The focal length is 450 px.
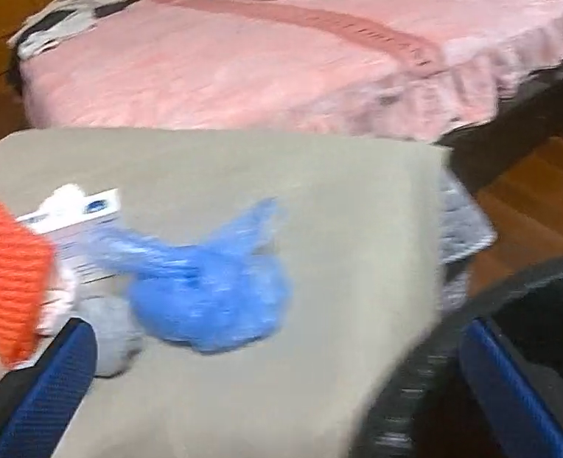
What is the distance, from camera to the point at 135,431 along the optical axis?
219 mm

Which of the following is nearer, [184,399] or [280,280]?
[184,399]

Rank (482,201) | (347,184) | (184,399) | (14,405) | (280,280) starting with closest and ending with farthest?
(14,405) → (184,399) → (280,280) → (347,184) → (482,201)

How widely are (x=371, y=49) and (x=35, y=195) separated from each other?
26.96 inches

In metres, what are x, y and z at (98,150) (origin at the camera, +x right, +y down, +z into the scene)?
(-0.211, -0.088, 0.486)

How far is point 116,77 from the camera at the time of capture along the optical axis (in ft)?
2.746

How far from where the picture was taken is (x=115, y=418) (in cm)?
22.5

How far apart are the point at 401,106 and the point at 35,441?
0.867 meters

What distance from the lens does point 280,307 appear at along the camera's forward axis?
0.262 meters

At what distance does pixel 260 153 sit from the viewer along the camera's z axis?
0.435 m

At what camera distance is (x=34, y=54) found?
4.035 feet

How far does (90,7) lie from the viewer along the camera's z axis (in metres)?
1.530

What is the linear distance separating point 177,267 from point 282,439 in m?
0.118

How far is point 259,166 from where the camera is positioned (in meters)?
0.419

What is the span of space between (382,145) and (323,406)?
0.911 feet

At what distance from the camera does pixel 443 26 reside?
0.945 meters

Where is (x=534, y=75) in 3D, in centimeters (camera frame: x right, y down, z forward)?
(73.6, -42.9, 110.8)

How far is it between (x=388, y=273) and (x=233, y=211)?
0.457ft

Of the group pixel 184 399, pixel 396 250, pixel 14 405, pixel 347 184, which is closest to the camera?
pixel 14 405

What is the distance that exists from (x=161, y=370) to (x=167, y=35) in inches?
41.02

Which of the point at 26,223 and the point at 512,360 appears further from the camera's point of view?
the point at 26,223

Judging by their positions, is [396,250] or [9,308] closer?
[9,308]

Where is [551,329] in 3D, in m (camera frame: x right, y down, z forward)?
(0.169, 0.066, 0.244)
